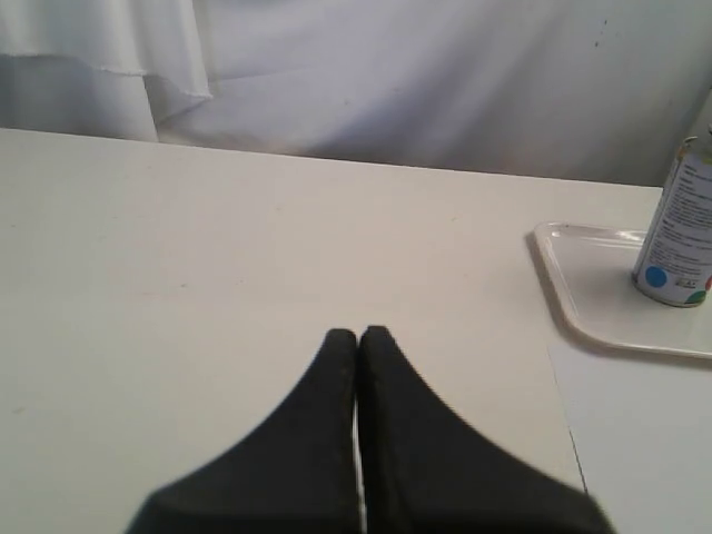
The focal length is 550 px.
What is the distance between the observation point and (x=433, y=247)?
1.711 ft

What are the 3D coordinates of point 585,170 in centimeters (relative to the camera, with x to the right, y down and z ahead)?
(36.9, -11.4, 87.8)

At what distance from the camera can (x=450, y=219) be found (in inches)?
22.45

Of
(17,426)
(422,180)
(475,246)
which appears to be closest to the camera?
(17,426)

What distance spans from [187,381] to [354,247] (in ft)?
0.675

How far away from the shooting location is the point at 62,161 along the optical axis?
0.634 meters

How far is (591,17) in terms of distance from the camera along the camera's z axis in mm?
767

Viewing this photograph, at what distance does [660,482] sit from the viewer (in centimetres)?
31.9

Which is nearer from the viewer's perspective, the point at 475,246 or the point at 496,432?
the point at 496,432

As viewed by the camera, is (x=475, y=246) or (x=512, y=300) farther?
(x=475, y=246)

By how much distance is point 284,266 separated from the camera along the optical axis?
0.480 meters

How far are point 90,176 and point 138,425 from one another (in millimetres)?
368

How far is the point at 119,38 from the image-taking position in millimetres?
739

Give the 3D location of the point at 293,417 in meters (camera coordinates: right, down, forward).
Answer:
(-0.009, 0.027, 0.085)

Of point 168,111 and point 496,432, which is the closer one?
point 496,432

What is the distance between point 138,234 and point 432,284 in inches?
10.79

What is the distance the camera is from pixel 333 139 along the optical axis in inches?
33.10

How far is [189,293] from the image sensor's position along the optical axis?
44.0 centimetres

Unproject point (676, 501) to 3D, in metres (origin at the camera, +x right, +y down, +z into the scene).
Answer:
(0.181, 0.145, 0.309)

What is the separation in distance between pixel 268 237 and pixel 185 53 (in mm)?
389

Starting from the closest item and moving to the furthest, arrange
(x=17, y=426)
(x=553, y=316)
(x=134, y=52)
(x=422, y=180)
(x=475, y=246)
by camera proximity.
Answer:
(x=17, y=426) → (x=553, y=316) → (x=475, y=246) → (x=422, y=180) → (x=134, y=52)

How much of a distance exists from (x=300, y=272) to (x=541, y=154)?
0.541m

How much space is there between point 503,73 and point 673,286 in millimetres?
443
